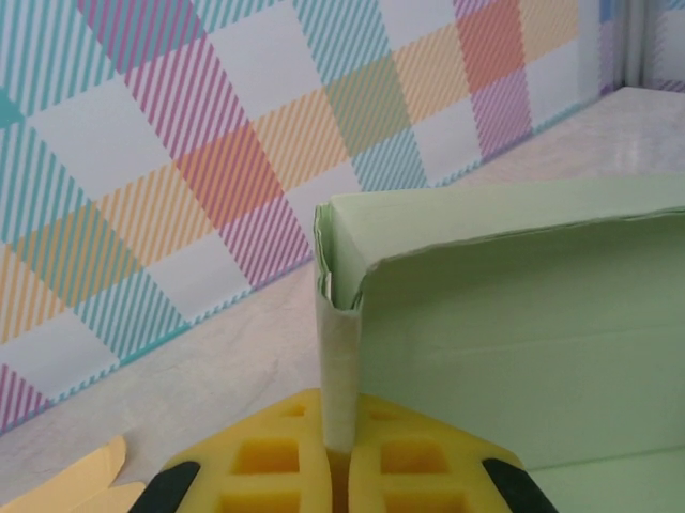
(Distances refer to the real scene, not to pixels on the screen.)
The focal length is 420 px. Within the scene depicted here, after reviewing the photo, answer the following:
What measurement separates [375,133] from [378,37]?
10.0 centimetres

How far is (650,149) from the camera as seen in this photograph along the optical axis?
1.445ft

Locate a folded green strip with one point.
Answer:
(340, 374)

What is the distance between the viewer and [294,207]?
0.495 metres

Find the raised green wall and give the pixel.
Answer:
[514,322]

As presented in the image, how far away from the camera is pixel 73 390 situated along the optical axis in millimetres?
483

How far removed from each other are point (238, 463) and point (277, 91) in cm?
42.3

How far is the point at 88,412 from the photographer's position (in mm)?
424

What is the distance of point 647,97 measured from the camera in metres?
0.521

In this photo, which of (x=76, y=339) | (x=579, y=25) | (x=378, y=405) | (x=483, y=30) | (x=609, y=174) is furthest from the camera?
(x=579, y=25)

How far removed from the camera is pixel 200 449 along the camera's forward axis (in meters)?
0.067

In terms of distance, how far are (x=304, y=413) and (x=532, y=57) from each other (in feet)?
1.951

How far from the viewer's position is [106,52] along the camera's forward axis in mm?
365

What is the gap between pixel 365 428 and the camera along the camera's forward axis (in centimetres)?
7.3

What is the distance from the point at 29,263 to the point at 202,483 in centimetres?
45.6

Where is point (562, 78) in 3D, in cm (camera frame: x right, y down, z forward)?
(30.6, -24.4, 56.4)

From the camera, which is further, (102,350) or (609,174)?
(102,350)

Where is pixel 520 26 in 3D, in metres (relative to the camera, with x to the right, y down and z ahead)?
(0.225, -0.284, 0.509)

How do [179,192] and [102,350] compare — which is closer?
[179,192]
